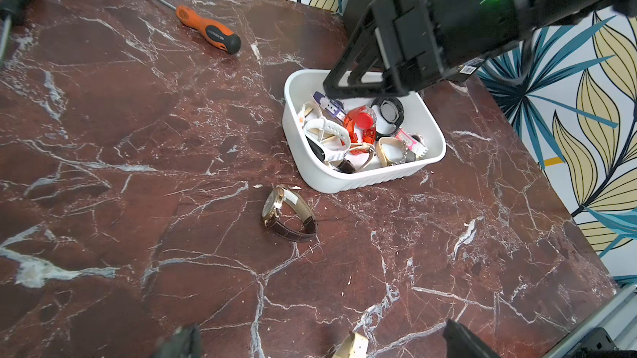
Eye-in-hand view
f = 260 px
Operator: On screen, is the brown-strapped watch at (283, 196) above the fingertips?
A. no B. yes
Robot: B
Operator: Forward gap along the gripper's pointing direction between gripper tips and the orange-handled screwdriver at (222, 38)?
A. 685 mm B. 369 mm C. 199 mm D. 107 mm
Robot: B
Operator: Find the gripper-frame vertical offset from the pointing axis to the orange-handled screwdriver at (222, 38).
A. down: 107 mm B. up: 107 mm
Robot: B
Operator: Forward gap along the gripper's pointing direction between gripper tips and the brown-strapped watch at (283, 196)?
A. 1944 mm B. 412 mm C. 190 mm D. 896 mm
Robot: C
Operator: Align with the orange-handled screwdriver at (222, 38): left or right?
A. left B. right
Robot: A
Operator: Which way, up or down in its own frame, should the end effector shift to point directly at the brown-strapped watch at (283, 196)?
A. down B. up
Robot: A
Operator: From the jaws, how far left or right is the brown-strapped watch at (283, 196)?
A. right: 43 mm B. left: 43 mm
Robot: B
